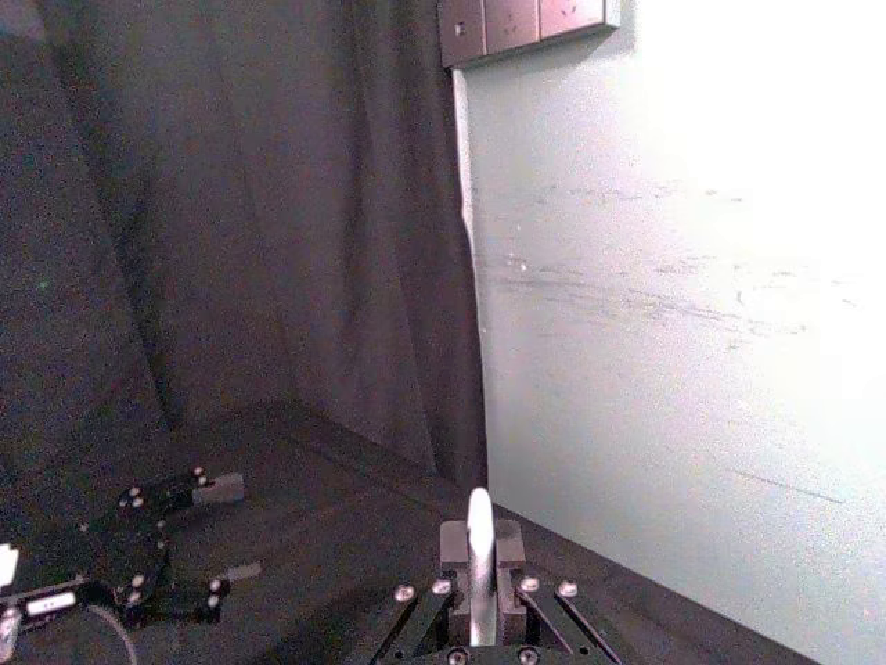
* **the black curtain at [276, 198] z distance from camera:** 78.7 centimeters.
